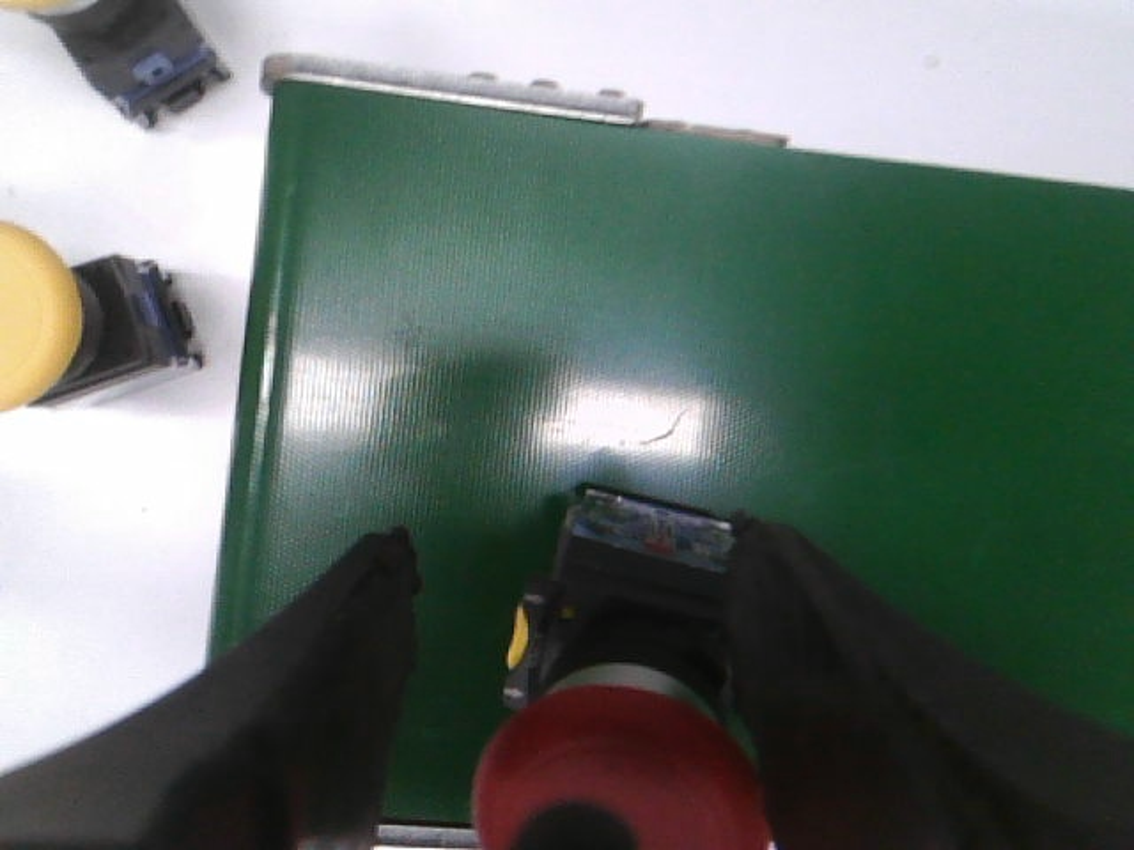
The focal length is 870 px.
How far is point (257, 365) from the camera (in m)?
0.184
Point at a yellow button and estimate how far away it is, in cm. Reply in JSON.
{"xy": [41, 309], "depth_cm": 17.2}
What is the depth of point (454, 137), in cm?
18.4
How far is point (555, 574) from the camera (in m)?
0.157
